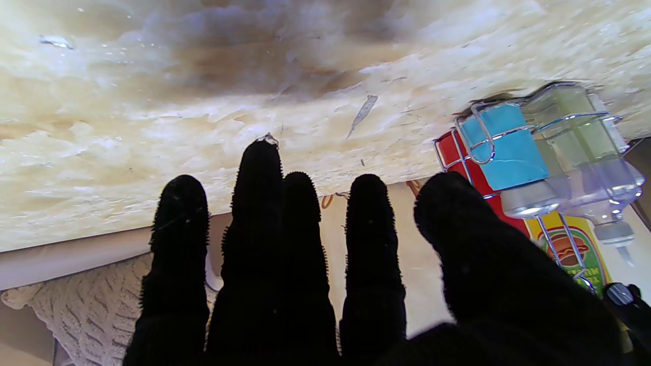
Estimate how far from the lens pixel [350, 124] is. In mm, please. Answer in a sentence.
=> From where the picture was taken, pixel [350, 124] is about 218 mm away.
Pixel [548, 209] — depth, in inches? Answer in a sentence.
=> From where the picture was taken, pixel [548, 209] is about 7.8 in away.
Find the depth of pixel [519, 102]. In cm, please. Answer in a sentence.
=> The z-distance from the camera to pixel [519, 102] is 23.2 cm.
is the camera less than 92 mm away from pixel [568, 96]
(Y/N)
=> N
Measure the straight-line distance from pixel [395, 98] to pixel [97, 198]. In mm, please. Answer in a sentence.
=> Measured point to point, pixel [395, 98] and pixel [97, 198] are 274 mm apart.
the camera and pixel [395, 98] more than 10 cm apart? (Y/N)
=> Y
